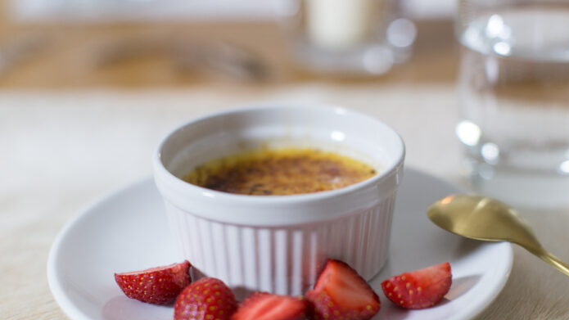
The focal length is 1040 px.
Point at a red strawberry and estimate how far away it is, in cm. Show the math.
Location: (155, 283)
Edges: (120, 287), (190, 278)
Apparent size = sqrt((190 - 120)**2 + (287 - 278)**2) = 71 px
Actual size ~ 2.4 cm
Depth = focal length * actual size / apparent size = 1040 * 2.4 / 71 = 35.2 cm
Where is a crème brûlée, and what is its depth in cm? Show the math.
Location: (279, 172)
Edges: (184, 177), (374, 169)
Apparent size = sqrt((374 - 184)**2 + (177 - 169)**2) = 190 px
Actual size ~ 7.8 cm
Depth = focal length * actual size / apparent size = 1040 * 7.8 / 190 = 42.7 cm
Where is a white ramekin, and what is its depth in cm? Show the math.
Location: (282, 220)
Edges: (166, 205), (395, 193)
Apparent size = sqrt((395 - 166)**2 + (205 - 193)**2) = 229 px
Actual size ~ 8.2 cm
Depth = focal length * actual size / apparent size = 1040 * 8.2 / 229 = 37.2 cm
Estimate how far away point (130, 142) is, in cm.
54.0
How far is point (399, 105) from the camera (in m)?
0.595
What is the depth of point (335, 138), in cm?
43.2
